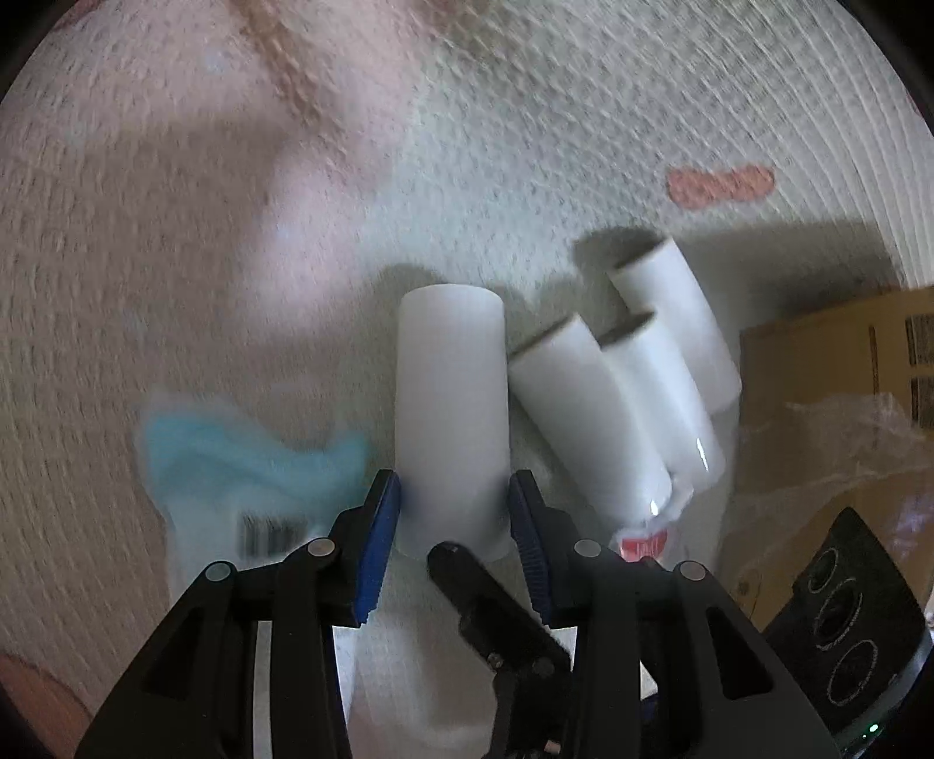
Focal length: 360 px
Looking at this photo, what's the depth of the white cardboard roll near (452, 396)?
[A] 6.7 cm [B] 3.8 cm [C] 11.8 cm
C

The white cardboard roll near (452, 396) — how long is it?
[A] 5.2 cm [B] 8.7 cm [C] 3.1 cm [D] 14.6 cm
B

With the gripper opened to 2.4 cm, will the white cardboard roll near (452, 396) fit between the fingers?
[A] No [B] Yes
A

